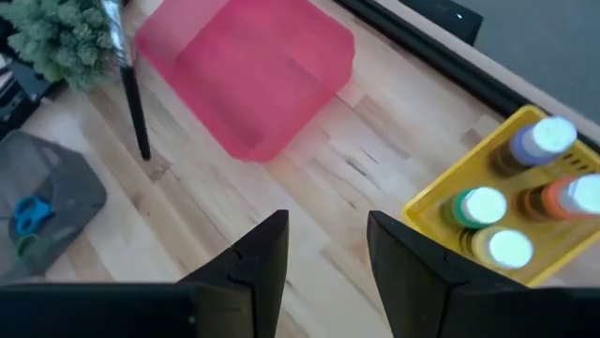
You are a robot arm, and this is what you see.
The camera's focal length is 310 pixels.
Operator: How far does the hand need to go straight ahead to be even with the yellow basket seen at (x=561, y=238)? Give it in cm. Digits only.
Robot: 13.9
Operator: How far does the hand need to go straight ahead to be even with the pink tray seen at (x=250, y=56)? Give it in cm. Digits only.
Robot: 36.8
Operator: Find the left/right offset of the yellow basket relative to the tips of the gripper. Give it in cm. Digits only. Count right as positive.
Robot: 22.3
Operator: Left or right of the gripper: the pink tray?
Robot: left
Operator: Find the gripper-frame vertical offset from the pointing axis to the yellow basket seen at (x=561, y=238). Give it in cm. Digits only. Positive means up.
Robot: -9.7
